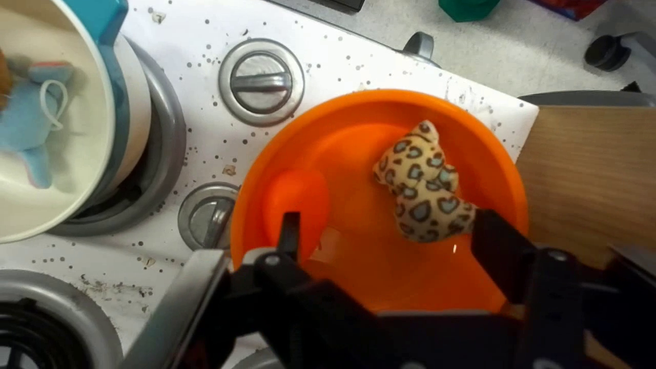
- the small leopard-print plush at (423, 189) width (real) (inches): 1.5
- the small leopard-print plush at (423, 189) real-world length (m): 0.061
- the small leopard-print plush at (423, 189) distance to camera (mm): 205
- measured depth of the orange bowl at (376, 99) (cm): 19.4
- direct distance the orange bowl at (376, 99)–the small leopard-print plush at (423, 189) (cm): 5.5
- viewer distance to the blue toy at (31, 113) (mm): 196
